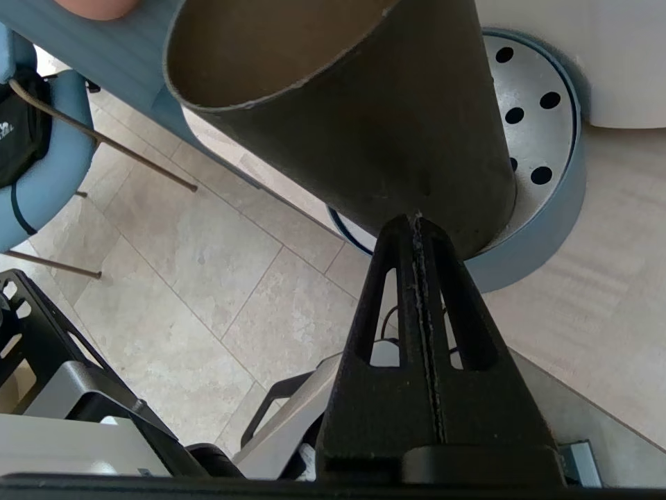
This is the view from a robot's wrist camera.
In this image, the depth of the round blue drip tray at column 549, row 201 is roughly 6.4 inches.
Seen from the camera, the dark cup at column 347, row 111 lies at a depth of 3.7 inches.
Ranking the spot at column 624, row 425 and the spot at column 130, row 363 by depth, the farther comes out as the spot at column 130, row 363.
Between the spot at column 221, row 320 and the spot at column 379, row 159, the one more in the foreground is the spot at column 379, row 159.
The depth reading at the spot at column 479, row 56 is 4.2 inches.
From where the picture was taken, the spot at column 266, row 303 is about 51.2 inches away.
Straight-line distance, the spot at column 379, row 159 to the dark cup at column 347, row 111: 0.7 inches.
